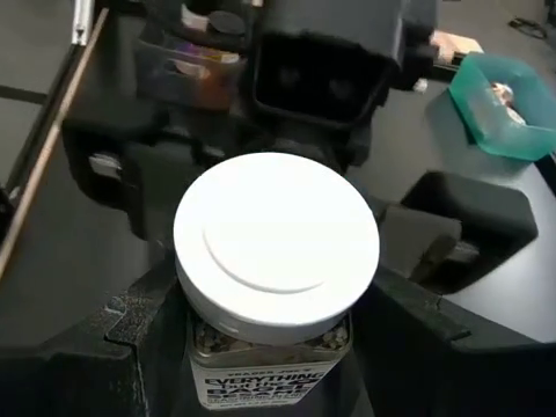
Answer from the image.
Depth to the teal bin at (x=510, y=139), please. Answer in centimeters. The camera is 55.6 cm from the teal bin at (x=510, y=139).
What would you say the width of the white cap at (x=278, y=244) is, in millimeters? My estimate is 43 mm.
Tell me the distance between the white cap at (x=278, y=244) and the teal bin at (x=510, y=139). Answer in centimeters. Best guess: 63.0 cm.
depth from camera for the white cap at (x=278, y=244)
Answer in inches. Estimated at 3.1 in.
